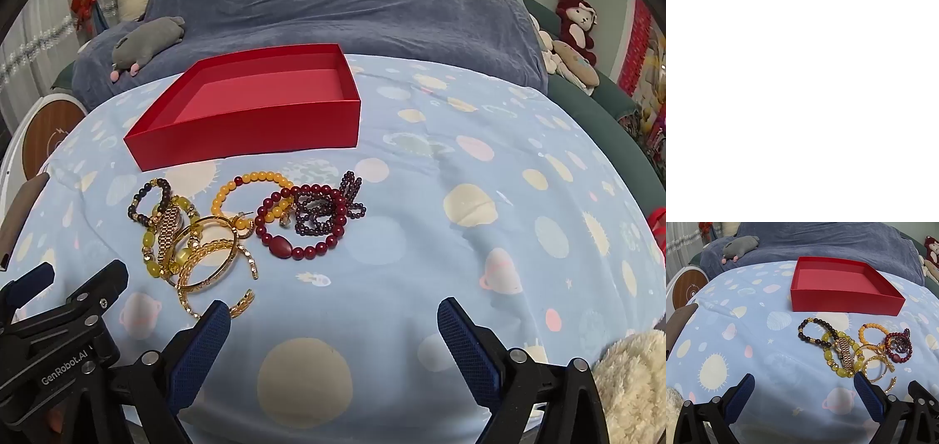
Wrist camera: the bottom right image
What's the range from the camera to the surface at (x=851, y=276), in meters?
0.35 meters

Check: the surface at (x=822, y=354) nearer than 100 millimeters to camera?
no

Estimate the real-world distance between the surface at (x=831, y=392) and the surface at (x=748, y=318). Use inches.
8 inches

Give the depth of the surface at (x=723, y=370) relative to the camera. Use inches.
6 inches

